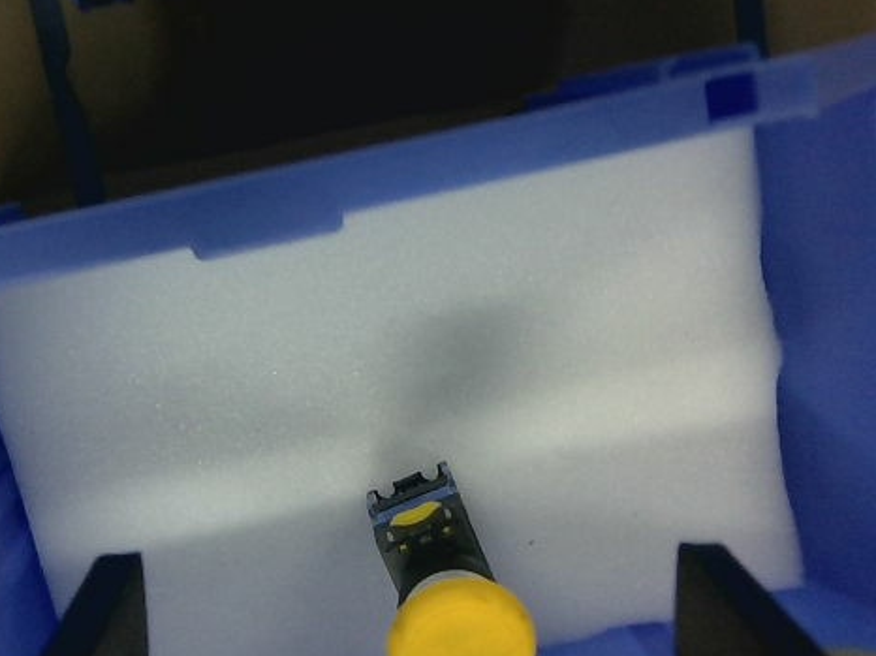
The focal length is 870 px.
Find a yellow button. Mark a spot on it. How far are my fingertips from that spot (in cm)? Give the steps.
Where the fingertips would meet: at (406, 575), depth ≈ 16.0 cm
Yellow button: at (463, 634), depth ≈ 23.0 cm
Forward = object depth - fingertip depth = 23.0 - 16.0 = 7.0 cm
Right of the fingertips ≈ 2.0 cm
Down from the fingertips ≈ 4.2 cm
Distance = √(forward² + right² + down²) = √(7.0² + 2.0² + 4.2²) = 8.4 cm
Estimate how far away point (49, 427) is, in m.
0.29
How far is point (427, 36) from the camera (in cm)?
29.8
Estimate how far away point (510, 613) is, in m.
0.23
